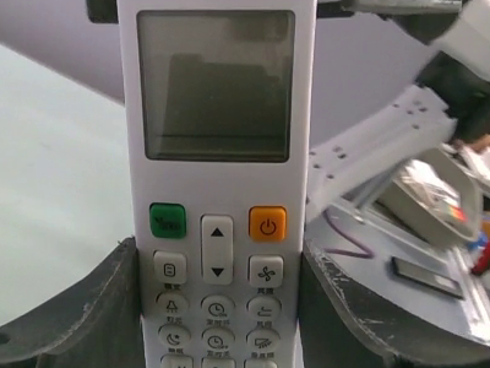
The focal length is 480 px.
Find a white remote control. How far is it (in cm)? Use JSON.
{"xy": [216, 6], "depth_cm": 10.8}
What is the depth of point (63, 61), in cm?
77.7
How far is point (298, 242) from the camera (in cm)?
12.6
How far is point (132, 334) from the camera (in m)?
0.08
